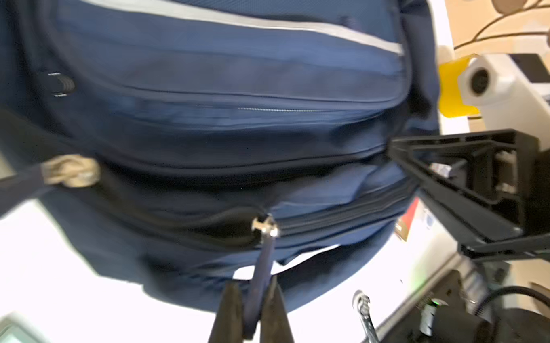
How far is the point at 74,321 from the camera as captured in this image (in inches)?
7.25

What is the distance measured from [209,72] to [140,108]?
0.04 m

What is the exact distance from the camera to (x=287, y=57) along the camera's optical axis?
146 millimetres

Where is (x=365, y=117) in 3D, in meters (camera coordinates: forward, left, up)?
(0.195, -0.063, 0.037)

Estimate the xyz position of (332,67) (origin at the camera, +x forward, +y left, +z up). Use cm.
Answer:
(16.8, -3.5, 6.2)

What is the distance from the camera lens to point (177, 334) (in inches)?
8.96

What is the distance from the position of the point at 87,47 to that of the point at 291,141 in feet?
0.35

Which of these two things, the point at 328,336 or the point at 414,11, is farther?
the point at 328,336

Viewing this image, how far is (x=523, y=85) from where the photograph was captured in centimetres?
21.7

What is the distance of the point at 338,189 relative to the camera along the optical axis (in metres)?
0.17

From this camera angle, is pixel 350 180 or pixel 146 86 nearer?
pixel 146 86

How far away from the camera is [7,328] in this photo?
16.2cm

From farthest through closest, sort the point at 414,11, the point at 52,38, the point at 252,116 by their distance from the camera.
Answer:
the point at 414,11 → the point at 252,116 → the point at 52,38

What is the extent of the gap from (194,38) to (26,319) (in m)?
0.20

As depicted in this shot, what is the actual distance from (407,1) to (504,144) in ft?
0.52

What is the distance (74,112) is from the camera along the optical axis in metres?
0.10

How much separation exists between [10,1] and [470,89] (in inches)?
12.64

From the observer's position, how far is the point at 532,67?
0.22 metres

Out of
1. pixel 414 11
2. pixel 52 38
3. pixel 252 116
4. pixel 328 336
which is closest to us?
pixel 52 38

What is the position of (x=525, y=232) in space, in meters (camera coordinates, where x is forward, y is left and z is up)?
(0.181, -0.149, -0.033)

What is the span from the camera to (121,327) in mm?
203

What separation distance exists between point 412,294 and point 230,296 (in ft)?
1.36

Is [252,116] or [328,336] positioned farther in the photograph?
[328,336]
